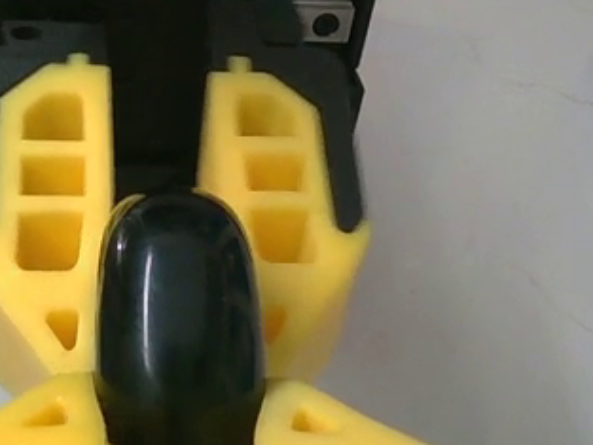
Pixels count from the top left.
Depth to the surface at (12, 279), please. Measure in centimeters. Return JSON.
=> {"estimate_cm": 10.9}
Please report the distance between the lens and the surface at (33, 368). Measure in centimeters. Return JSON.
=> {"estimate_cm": 10.9}
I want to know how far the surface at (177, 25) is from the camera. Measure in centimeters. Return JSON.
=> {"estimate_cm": 14.8}
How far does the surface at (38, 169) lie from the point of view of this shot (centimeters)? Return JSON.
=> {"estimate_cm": 12.0}
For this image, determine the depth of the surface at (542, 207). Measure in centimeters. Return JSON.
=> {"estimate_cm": 48.7}
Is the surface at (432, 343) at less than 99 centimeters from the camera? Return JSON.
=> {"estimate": true}
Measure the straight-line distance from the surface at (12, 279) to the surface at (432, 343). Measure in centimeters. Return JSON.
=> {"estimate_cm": 31.8}
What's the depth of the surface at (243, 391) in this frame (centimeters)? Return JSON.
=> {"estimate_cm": 8.5}
